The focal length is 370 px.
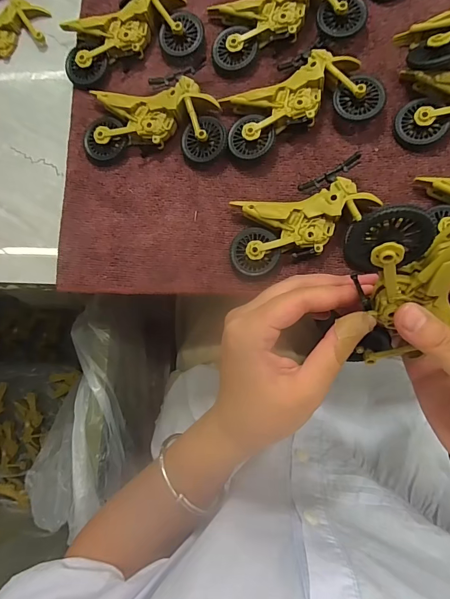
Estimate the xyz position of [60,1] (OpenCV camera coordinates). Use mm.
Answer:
(-148, -269, 332)

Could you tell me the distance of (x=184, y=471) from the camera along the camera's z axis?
242mm

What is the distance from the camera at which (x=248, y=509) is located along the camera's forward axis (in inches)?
9.74

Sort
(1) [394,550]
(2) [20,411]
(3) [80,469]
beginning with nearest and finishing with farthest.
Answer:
(1) [394,550], (3) [80,469], (2) [20,411]

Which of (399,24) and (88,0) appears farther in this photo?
(88,0)

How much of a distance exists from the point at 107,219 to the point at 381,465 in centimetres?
32.7

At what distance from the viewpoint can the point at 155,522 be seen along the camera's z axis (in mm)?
244

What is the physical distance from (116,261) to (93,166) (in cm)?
8.3

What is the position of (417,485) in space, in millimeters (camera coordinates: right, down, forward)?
(174, 168, 334)

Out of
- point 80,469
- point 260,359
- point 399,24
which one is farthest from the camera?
point 80,469

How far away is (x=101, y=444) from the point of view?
15.65 inches

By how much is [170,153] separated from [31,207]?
5.16 inches

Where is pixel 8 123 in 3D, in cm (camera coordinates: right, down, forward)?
(-19.4, -15.8, 33.1)

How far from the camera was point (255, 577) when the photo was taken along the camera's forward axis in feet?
0.635

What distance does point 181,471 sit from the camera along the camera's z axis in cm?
24.3

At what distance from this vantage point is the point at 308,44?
29.6 cm

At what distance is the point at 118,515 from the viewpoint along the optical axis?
0.851ft

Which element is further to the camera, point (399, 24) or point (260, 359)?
point (399, 24)

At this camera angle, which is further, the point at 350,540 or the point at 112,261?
the point at 112,261

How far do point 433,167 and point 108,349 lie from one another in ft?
1.154

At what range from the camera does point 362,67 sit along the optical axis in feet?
0.941

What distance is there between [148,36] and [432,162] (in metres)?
0.247

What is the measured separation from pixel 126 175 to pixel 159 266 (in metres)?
0.082
